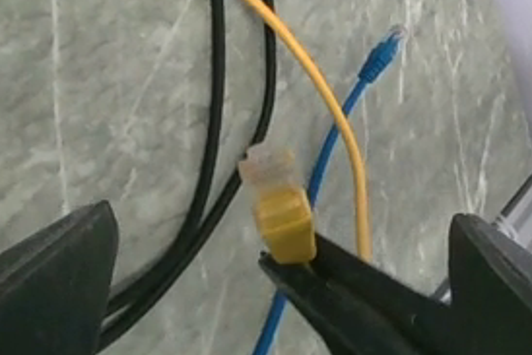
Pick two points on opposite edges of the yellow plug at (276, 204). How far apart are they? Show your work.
True size ≈ 1.3 cm
Edge pixels: (252, 213), (305, 195)
Size in pixels = √((305 − 252)² + (213 − 195)²) = 56 px
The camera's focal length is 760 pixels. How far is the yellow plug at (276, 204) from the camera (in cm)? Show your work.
Depth = focal length × true size ÷ size in pixels = 760 × 1.3 ÷ 56 = 17.6 cm
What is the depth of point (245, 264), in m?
0.414
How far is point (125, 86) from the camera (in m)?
0.363
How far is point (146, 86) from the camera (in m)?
0.373
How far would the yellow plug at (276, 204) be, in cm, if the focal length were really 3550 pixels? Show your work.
Depth = focal length × true size ÷ size in pixels = 3550 × 1.3 ÷ 56 = 82.4 cm
